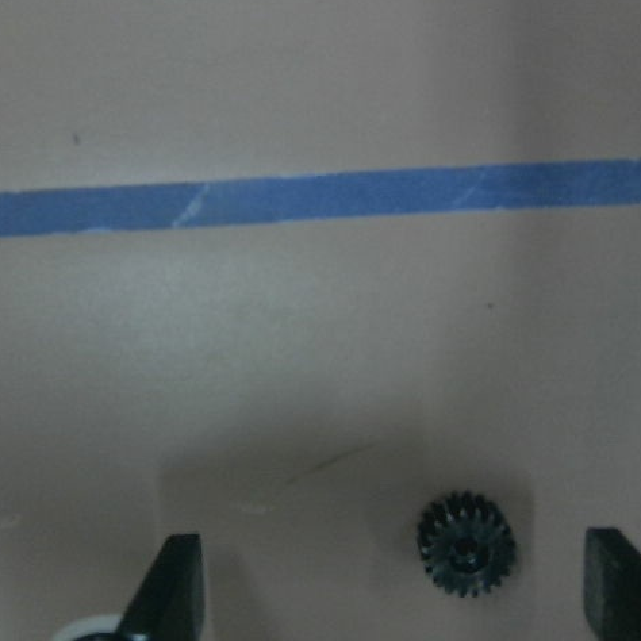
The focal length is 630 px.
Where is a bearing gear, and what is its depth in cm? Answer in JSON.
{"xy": [464, 542], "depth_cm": 14.7}
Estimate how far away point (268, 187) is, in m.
0.14
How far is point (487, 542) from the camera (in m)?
0.15
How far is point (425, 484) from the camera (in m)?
0.15
